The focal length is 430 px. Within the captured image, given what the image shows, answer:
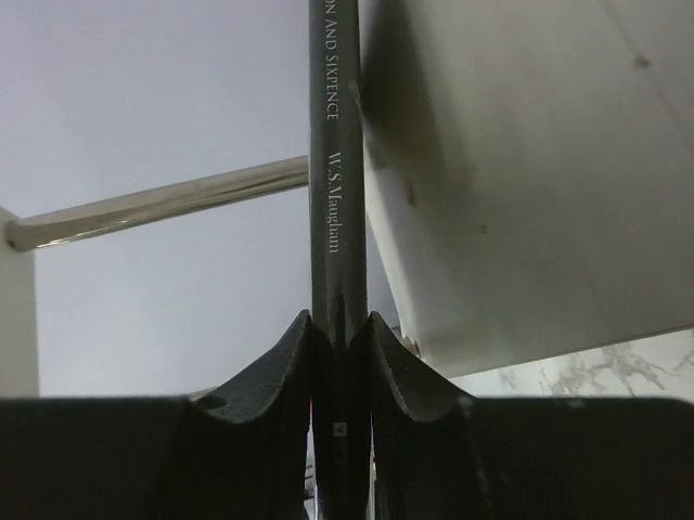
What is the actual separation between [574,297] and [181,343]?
2.378 feet

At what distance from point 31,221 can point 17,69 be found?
13.41 inches

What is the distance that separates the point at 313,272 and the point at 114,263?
2.035 feet

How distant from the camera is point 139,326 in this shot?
69.7cm

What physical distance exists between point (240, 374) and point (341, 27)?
12.0cm

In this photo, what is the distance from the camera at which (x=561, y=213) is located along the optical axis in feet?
0.311

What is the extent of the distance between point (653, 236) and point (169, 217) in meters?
0.319

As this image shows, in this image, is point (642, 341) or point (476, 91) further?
point (642, 341)

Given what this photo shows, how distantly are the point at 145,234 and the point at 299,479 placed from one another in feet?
2.010

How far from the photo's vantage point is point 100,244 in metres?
0.629

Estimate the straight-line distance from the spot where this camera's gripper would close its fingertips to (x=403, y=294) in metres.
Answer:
0.140

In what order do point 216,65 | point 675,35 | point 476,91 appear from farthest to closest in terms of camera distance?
point 216,65
point 476,91
point 675,35

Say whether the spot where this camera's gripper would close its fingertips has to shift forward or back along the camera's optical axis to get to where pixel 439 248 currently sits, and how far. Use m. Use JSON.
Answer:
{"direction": "forward", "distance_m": 0.035}

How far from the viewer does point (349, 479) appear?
120 mm

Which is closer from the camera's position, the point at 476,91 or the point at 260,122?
the point at 476,91

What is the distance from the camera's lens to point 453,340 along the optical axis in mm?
198

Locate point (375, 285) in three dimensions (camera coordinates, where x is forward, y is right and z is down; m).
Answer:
(0.749, 0.054, 0.043)

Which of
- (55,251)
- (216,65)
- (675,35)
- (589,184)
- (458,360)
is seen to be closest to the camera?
(675,35)

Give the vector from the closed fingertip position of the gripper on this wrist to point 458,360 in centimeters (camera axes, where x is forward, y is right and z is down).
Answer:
(5.0, 5.5, 2.6)

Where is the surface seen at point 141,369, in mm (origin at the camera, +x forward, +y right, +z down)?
(733, -354, 190)

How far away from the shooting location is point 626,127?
7.2 centimetres

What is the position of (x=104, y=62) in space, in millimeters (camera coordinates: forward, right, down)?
(535, -307, -254)

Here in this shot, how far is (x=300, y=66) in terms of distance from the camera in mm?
583

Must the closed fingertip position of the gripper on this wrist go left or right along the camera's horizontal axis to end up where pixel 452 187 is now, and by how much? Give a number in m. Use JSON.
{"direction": "right", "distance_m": 0.041}

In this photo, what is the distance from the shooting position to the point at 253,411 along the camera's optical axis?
0.224ft

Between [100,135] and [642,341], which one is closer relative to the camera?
[642,341]

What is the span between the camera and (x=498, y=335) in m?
0.145
